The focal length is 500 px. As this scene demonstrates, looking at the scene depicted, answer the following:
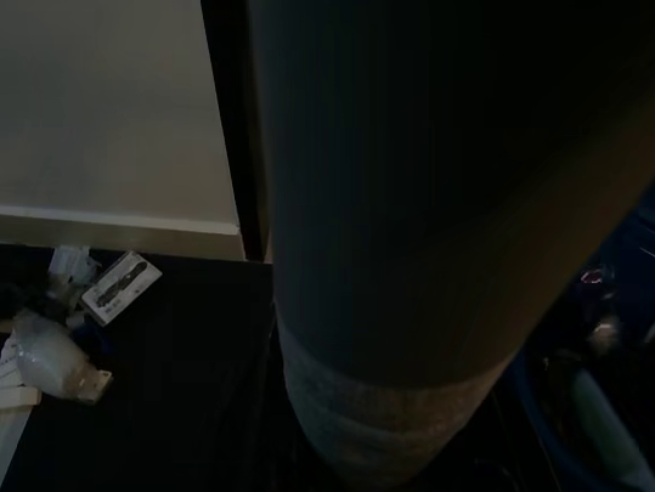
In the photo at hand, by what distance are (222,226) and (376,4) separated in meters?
0.79

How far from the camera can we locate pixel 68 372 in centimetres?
69.3

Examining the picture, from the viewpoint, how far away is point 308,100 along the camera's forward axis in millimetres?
50

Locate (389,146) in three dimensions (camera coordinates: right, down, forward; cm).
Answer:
(0.6, -0.9, 4.6)

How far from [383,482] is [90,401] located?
760mm

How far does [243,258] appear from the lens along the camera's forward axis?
859mm

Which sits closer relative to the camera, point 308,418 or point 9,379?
point 308,418

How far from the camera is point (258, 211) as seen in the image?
777mm

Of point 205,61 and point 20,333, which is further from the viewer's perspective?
point 20,333

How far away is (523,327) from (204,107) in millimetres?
609

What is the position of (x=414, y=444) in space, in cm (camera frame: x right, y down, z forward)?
(1.1, 2.5, 6.1)

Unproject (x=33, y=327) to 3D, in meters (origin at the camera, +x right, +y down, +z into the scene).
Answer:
(-0.435, 0.120, 0.725)

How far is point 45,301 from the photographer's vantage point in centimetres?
78.4

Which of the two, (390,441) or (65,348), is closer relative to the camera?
(390,441)

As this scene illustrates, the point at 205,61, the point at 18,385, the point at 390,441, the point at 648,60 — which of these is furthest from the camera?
the point at 18,385

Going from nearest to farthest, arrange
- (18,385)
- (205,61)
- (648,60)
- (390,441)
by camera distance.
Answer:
(648,60)
(390,441)
(205,61)
(18,385)

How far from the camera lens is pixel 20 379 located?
2.318 ft

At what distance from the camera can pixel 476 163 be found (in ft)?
0.15

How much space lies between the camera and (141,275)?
81.0cm

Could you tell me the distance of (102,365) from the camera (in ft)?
2.44

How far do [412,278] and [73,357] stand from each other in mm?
765

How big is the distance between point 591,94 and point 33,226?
92.9cm

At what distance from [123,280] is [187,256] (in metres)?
0.11
